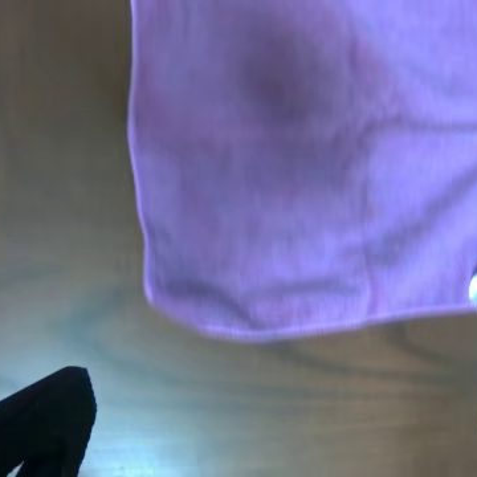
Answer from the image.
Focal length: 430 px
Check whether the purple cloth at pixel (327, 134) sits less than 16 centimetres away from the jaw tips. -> no
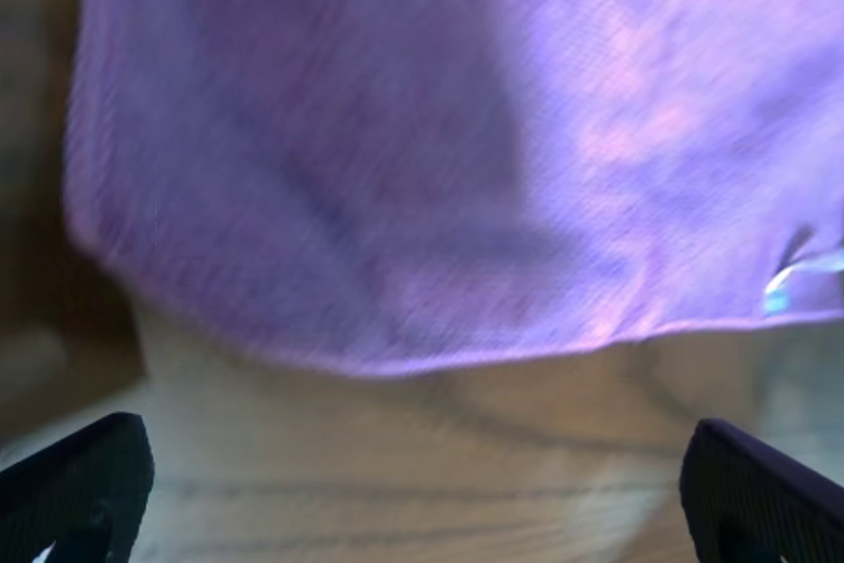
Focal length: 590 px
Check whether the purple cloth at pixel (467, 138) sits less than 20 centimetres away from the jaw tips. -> yes
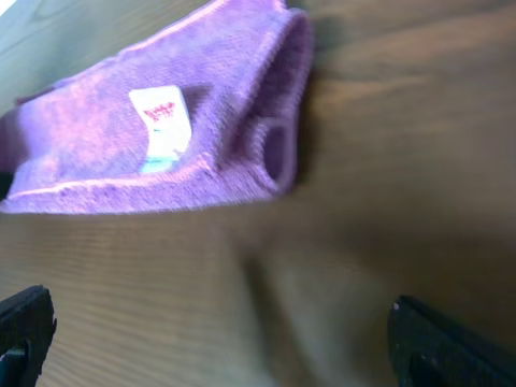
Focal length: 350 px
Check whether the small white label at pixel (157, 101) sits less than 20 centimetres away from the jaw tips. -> yes
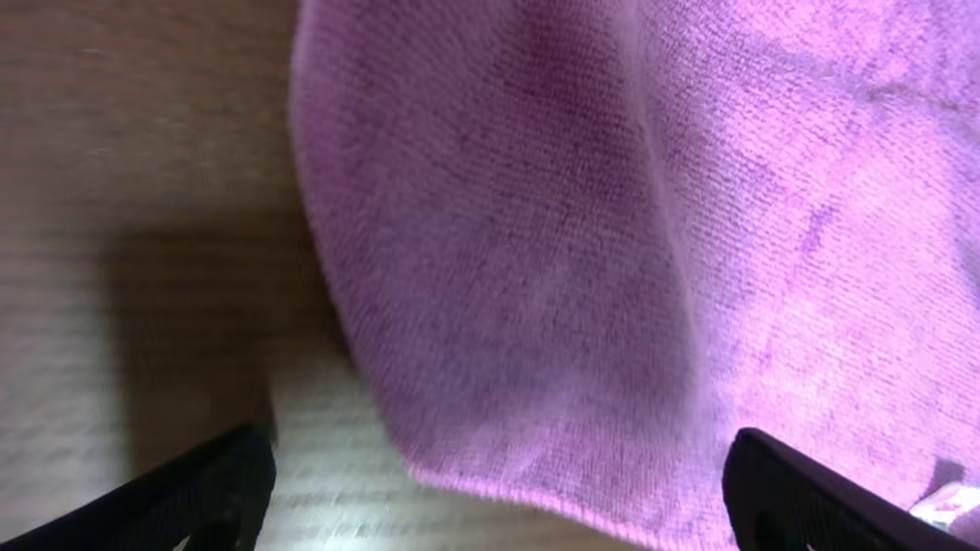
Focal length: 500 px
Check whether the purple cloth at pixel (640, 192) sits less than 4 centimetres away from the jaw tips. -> no
